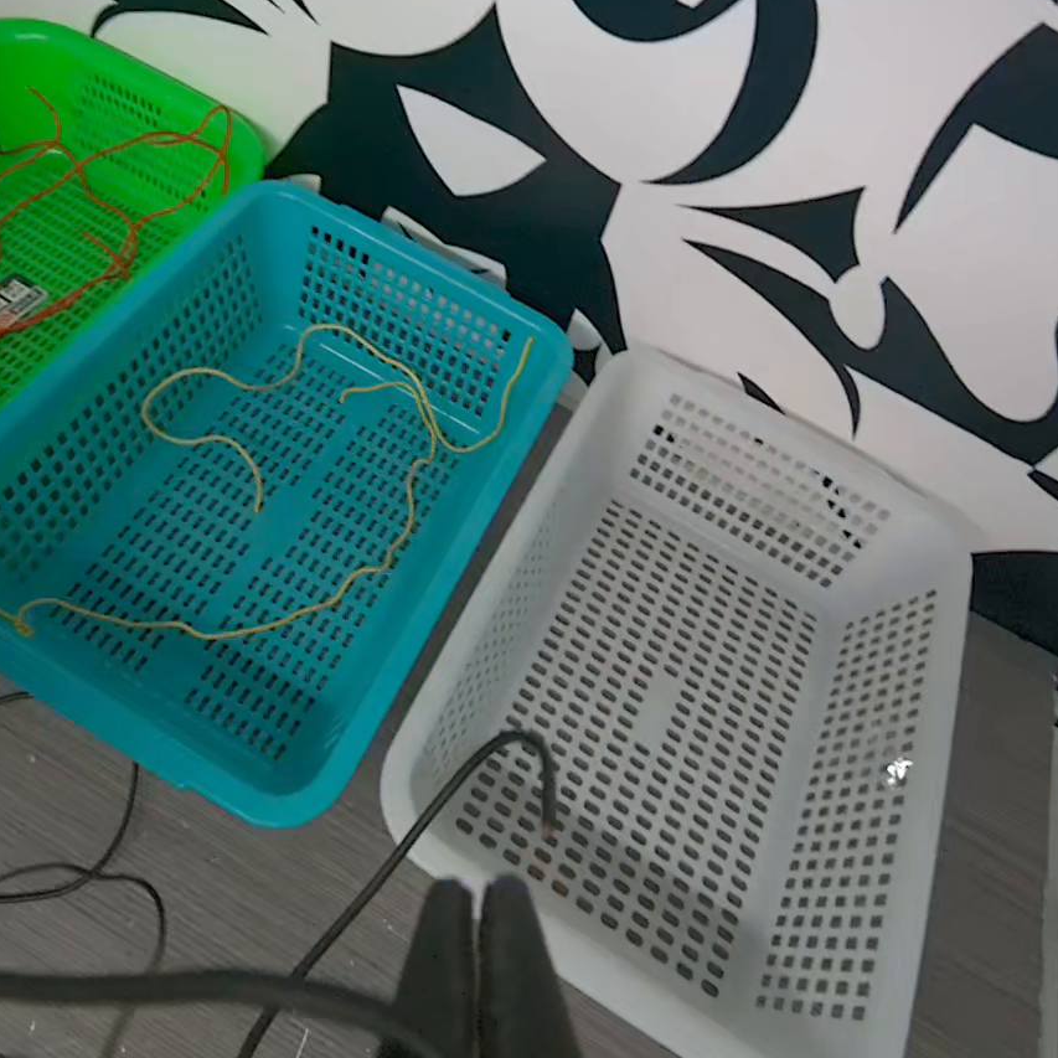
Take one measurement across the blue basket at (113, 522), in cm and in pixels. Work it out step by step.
Physical size ≈ 35.1 cm
Edge pixels: (79, 724), (360, 216)
Apparent size = sqrt((360 - 79)^2 + (724 - 216)^2) = 581 px
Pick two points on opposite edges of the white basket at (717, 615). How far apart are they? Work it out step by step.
Physical size ≈ 26.5 cm
Edge pixels: (474, 593), (936, 847)
Apparent size = sqrt((936 - 474)^2 + (847 - 593)^2) = 527 px
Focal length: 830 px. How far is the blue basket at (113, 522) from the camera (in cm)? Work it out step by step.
Distance from the camera = focal length * physical size / apparent size = 830 * 35.1 / 581 = 50.1 cm
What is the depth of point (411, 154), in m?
0.630
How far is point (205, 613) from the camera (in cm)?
52.0
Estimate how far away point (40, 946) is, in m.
0.422
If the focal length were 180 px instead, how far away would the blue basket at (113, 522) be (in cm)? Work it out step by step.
Distance from the camera = focal length * physical size / apparent size = 180 * 35.1 / 581 = 10.9 cm
